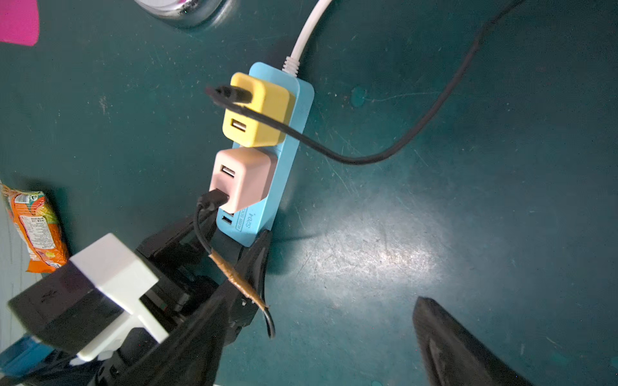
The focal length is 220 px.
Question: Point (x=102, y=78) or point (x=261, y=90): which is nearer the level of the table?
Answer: Point (x=102, y=78)

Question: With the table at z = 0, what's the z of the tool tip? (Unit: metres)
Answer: 0.126m

